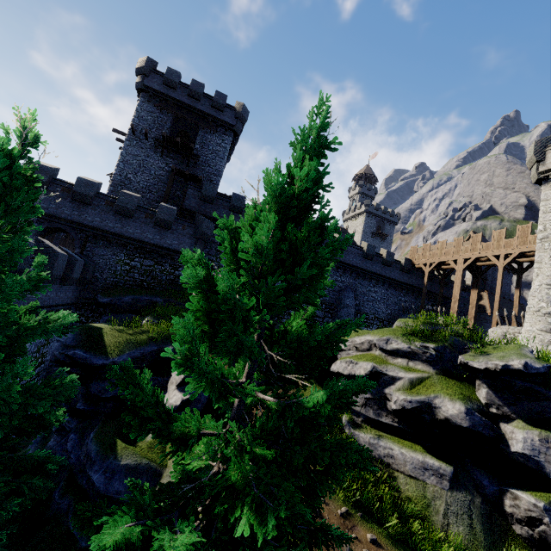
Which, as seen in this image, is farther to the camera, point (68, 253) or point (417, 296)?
point (417, 296)

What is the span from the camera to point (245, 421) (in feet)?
41.0

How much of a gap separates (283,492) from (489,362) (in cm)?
1188

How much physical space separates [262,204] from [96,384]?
1264cm

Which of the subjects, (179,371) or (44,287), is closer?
(179,371)

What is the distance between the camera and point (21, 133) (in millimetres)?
6137

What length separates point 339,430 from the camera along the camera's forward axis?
14.4m

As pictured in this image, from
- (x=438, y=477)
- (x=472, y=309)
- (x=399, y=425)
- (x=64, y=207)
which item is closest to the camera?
(x=438, y=477)

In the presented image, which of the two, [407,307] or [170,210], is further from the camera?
[407,307]

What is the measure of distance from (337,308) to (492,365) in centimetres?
2121

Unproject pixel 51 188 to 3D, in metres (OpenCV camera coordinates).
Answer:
(-16.90, -6.52, 20.77)

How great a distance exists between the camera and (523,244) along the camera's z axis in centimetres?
2430

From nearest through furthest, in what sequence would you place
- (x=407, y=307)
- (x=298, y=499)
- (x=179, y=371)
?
1. (x=298, y=499)
2. (x=179, y=371)
3. (x=407, y=307)

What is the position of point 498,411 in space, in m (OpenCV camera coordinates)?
(9.09, 5.54, 11.25)

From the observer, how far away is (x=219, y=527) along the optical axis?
3613mm

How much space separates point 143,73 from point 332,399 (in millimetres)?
35349

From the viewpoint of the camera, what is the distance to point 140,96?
92.3 ft

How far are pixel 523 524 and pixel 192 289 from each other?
1498 centimetres

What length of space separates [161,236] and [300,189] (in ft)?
70.0

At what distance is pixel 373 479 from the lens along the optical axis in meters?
11.5

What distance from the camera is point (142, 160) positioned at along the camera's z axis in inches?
1094

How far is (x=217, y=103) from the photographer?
98.0ft

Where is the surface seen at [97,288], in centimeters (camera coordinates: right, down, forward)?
(-1410, 106, 2184)
